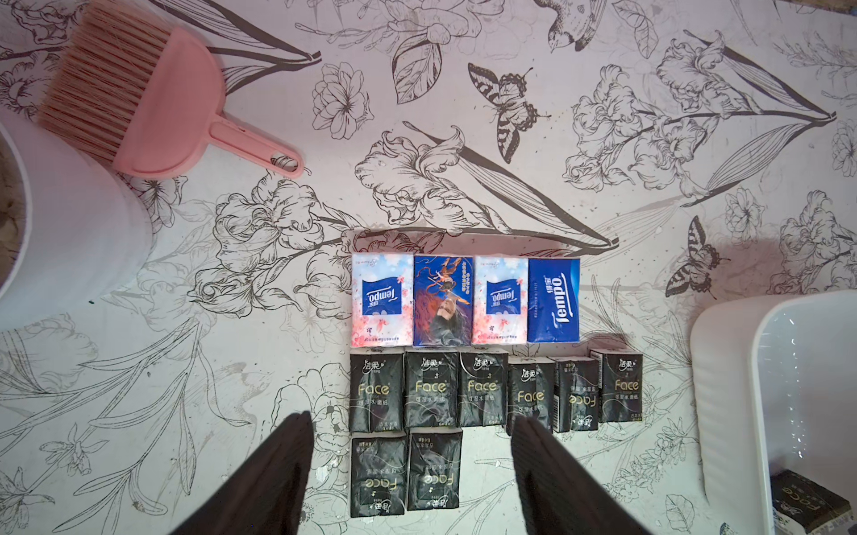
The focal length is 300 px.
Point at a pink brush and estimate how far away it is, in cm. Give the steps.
Pixel: (135, 99)
Endpoints: (151, 179), (211, 55)
Apparent size = √((211 − 151)² + (179 − 55)²) = 138 px
Actual size ≈ 10.9 cm
Distance from the camera = focal length × actual size ÷ apparent size = 300 × 10.9 ÷ 138 = 23.7 cm
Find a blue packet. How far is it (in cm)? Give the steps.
Pixel: (555, 273)
Endpoints: (553, 259), (553, 342)
Apparent size = 342 − 259 = 83 px
Actual size ≈ 7.1 cm
Distance from the camera = focal length × actual size ÷ apparent size = 300 × 7.1 ÷ 83 = 25.7 cm
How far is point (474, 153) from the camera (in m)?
0.29
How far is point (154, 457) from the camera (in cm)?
24.9
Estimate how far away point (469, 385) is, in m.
0.27
